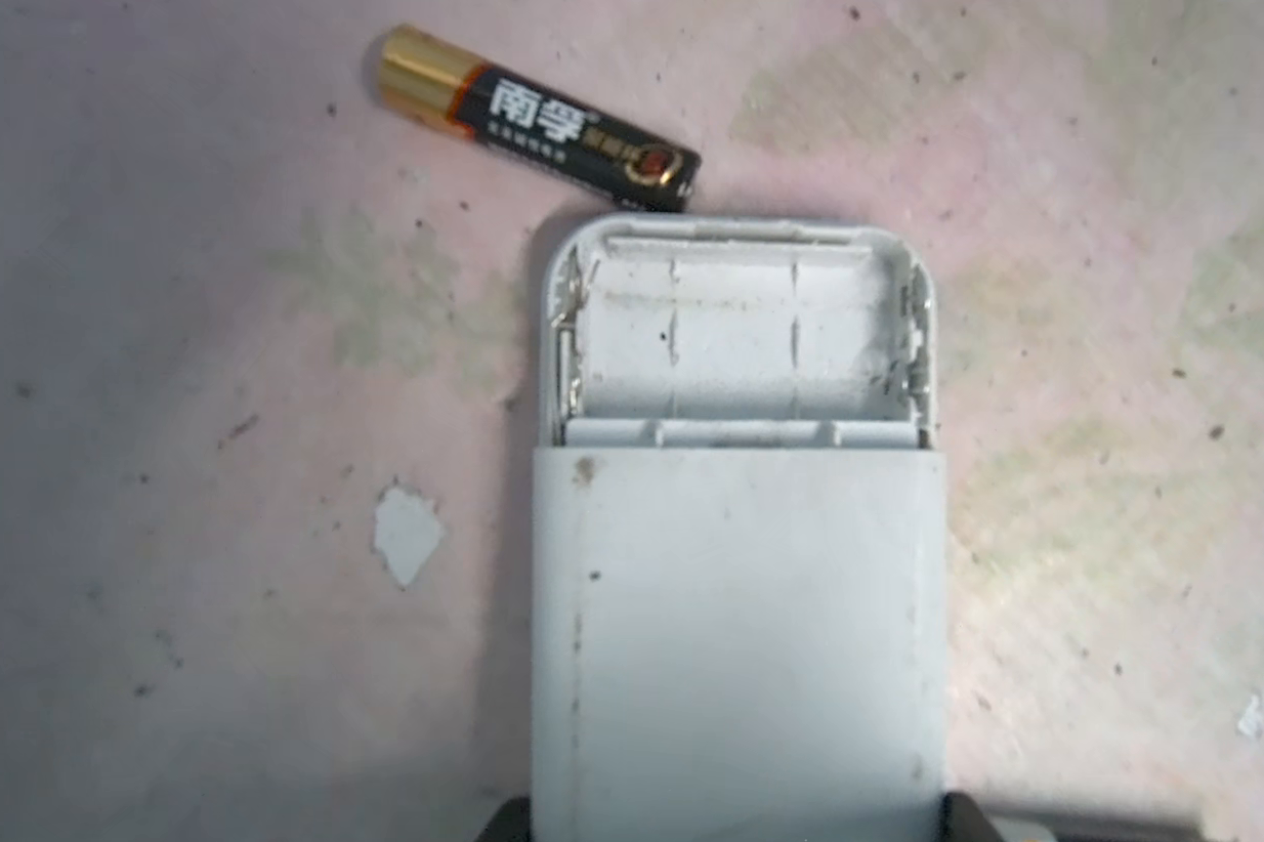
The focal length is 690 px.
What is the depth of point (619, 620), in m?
0.084
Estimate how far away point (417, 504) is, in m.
0.098
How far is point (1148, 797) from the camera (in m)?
0.113
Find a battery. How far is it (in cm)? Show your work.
Location: (447, 86)
Endpoints: (379, 59), (690, 191)
Size in pixels = √((690 − 379)² + (191 − 59)²) = 338 px
Real size ≈ 4.6 cm
Distance = focal length × real size / size in pixels = 690 × 4.6 / 338 = 9.4 cm
